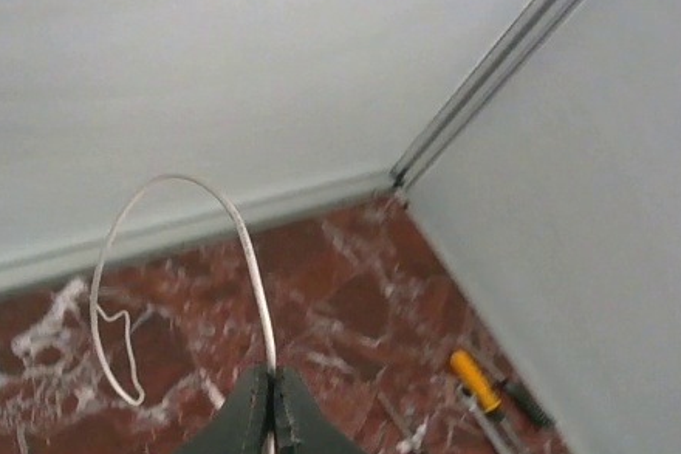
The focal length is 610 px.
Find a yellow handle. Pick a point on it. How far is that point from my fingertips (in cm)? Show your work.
Where the fingertips would meet: at (247, 372), depth ≈ 15.0 cm
Yellow handle: at (461, 363), depth ≈ 67.5 cm
Forward = object depth - fingertip depth = 67.5 - 15.0 = 52.5 cm
Right of the fingertips ≈ 21.7 cm
Down from the fingertips ≈ 5.3 cm
Total distance = √(forward² + right² + down²) = √(52.5² + 21.7² + 5.3²) = 57.1 cm
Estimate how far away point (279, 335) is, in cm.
61.4
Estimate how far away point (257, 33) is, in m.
0.433
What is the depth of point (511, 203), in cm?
73.7
